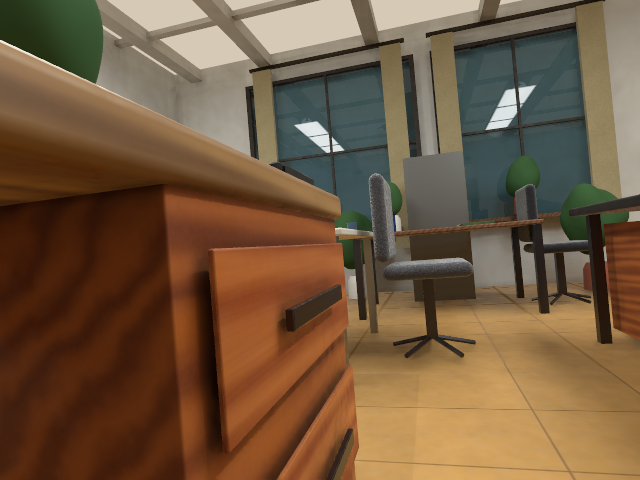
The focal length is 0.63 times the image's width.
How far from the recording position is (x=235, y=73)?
19.322 ft

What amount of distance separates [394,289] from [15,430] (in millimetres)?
5204

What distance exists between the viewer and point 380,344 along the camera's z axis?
2.586 meters

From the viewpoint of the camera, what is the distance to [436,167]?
4.212 meters

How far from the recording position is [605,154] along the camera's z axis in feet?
14.965

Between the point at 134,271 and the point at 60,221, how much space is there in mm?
63

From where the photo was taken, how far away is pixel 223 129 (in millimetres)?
5939

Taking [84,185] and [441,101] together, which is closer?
[84,185]

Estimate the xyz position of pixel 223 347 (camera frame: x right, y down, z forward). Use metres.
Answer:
(-0.062, 0.069, 0.262)

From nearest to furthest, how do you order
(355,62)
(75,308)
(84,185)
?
(84,185) → (75,308) → (355,62)

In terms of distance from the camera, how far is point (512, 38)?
4.863m

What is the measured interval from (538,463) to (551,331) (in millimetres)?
1667

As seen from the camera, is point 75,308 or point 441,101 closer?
point 75,308

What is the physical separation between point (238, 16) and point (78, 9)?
4543mm

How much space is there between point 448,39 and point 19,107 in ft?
18.532

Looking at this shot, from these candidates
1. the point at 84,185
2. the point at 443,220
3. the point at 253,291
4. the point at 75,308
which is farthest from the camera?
the point at 443,220

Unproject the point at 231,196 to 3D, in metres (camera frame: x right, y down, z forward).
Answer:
(-0.069, -0.034, 0.320)

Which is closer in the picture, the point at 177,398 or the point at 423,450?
the point at 177,398

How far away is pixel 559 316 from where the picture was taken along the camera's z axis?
297.5 cm

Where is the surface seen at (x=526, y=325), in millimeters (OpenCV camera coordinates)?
(1396, 578, 2777)

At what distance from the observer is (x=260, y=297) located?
1.065ft

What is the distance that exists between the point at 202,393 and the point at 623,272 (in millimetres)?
2456

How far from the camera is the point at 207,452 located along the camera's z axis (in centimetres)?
26.1
